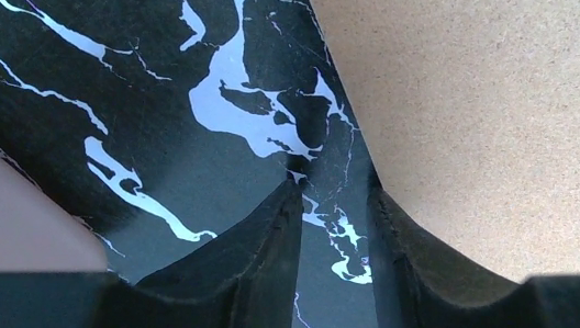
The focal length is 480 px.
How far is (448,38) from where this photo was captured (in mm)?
109

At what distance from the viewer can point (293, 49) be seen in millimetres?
119

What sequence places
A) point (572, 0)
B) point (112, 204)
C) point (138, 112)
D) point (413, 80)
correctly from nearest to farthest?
point (572, 0) < point (413, 80) < point (138, 112) < point (112, 204)

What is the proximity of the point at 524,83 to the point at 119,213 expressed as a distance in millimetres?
137

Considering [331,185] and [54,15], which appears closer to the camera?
[54,15]

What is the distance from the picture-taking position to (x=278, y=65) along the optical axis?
0.404 feet

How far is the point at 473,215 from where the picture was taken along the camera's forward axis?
0.146m

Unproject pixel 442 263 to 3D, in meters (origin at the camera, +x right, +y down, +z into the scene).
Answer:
(0.027, 0.018, 0.083)

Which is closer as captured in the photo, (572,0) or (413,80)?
(572,0)

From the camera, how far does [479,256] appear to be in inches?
6.24

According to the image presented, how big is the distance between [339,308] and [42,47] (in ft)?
0.456

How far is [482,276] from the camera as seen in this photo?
0.076 metres

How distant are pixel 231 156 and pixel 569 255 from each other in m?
0.115

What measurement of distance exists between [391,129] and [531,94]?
3.7 cm

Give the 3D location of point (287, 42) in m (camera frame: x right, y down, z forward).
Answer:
(0.000, -0.031, 0.118)

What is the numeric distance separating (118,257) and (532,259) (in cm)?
15.2

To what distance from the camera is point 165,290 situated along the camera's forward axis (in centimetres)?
7.1

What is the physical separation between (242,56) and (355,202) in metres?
0.060

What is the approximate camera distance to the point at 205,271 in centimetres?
8.2

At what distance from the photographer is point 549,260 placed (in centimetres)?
15.4

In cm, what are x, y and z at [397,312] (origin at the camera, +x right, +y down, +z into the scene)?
(1.8, 2.5, 8.1)

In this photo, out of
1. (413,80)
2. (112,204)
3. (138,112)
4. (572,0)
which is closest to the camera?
(572,0)

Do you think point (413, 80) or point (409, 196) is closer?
point (413, 80)
